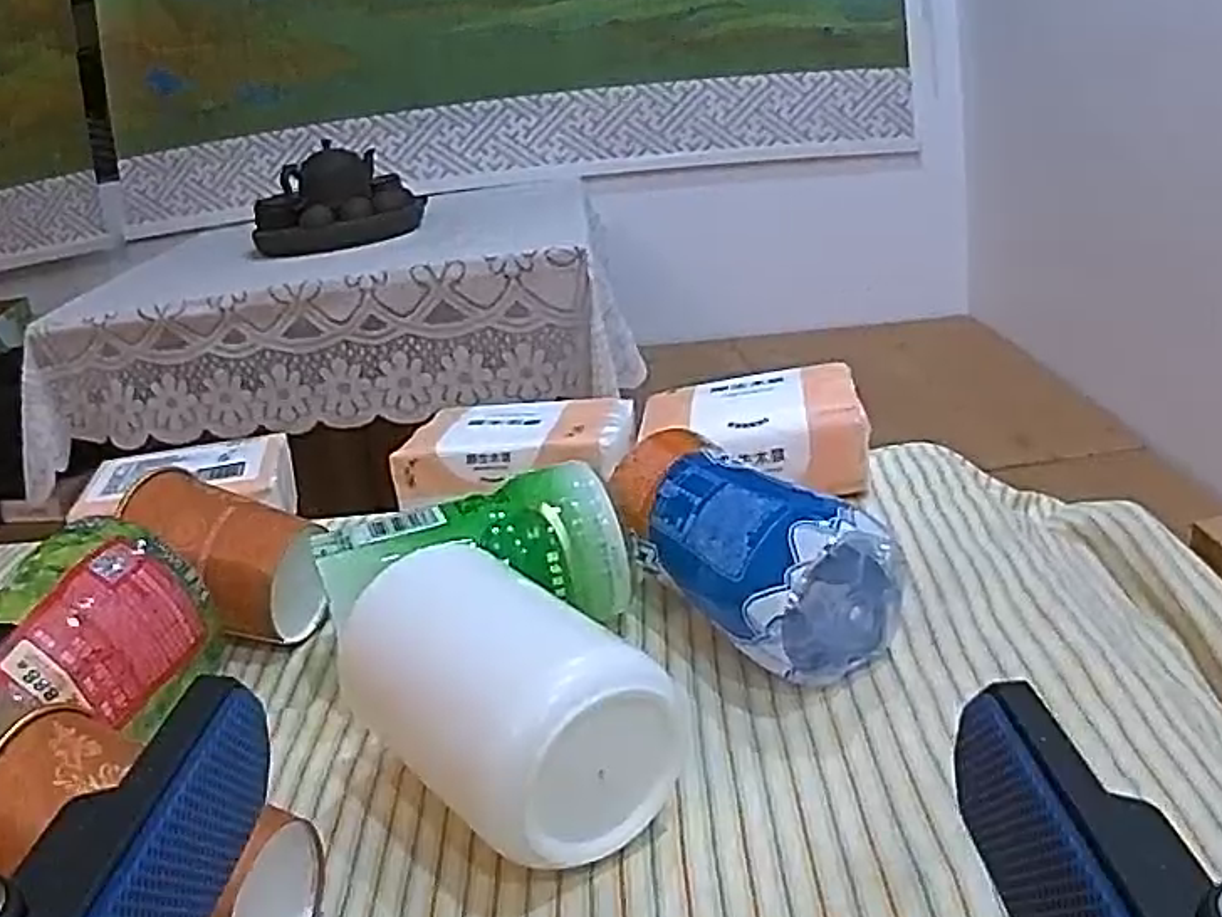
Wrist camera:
(1) With a depth crop keeping only points farther than some threshold, which of the white plastic cup located at (532, 719) or the orange paper cup located at (252, 553) could be kept while the other is removed?
Solution: the orange paper cup
(2) If the orange paper cup located at (252, 553) must end up exactly halfway across the photo, which way does it travel, right or left?
Solution: right
(3) Which way, right or left, would the orange paper cup located at (252, 553) travel in the picture if someone kicked it straight away from the white plastic cup located at (532, 719)?
Solution: left
